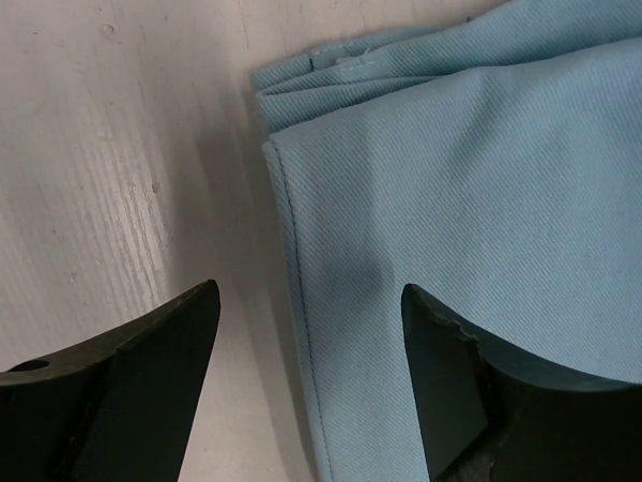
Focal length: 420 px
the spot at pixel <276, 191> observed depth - 141 millimeters
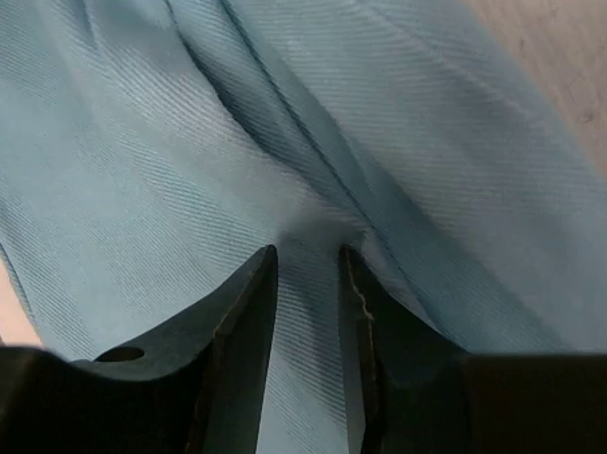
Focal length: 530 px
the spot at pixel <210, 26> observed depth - 147 millimeters
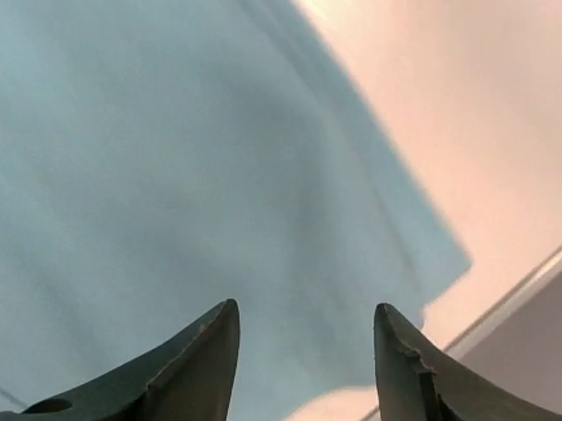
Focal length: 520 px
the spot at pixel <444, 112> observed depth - 212 millimeters
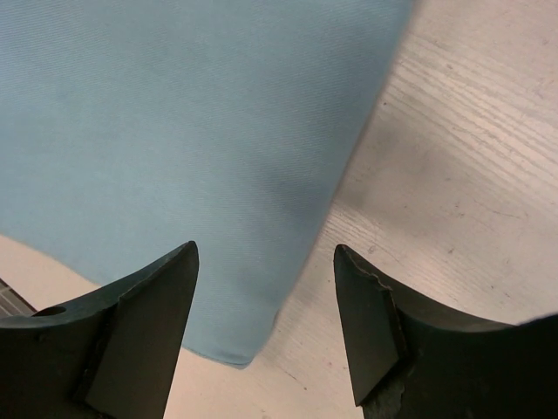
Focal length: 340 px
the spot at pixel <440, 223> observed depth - 207 millimeters
